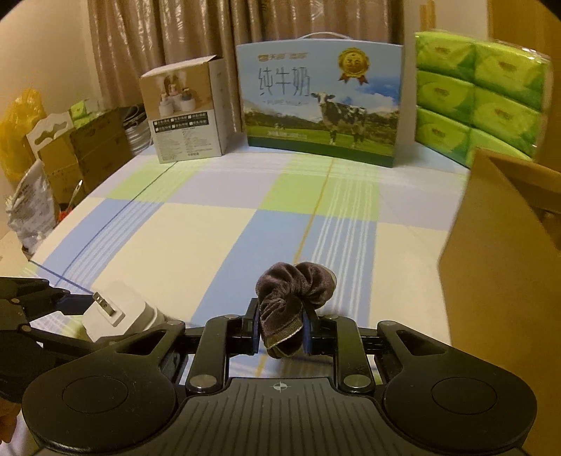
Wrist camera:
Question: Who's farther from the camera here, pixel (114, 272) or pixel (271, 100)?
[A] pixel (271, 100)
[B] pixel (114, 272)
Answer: A

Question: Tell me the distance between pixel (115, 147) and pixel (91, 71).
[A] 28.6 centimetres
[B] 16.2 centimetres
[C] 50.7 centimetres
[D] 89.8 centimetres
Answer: D

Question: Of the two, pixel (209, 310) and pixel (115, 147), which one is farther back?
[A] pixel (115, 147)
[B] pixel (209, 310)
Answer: A

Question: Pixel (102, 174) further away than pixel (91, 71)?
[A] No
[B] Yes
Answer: A

